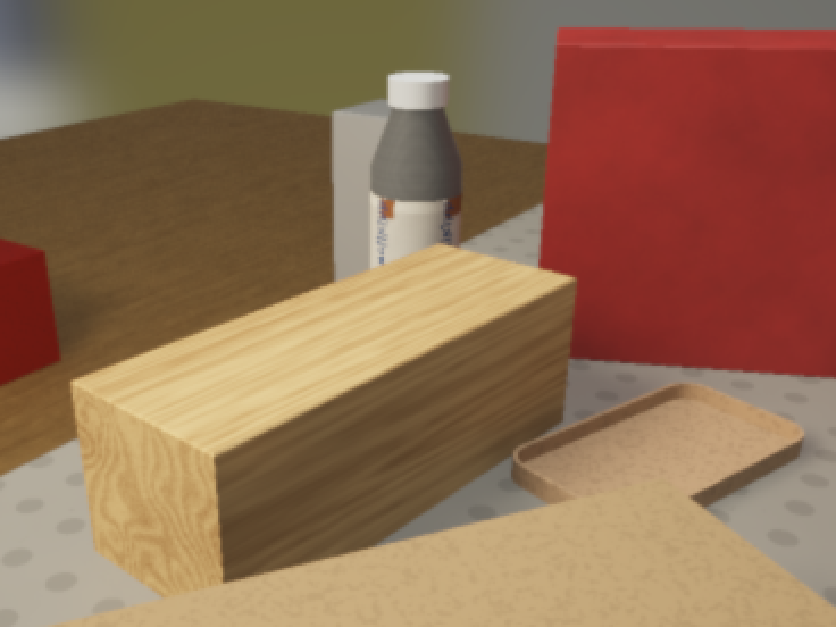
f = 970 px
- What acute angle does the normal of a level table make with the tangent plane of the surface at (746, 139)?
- 0 degrees
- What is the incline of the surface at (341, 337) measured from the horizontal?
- 0 degrees
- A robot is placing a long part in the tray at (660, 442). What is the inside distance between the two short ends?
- 120 mm
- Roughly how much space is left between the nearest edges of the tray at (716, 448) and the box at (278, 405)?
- 6 mm
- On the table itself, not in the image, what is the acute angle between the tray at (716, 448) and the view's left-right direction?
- 40 degrees
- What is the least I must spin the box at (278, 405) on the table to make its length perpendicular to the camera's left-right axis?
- 38 degrees
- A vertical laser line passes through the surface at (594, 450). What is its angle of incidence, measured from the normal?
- 0 degrees
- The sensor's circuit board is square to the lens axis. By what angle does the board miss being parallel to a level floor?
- 68 degrees
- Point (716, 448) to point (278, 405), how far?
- 217 mm
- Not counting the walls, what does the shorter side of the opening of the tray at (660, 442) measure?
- 64 mm
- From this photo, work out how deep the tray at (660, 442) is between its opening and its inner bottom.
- 8 mm
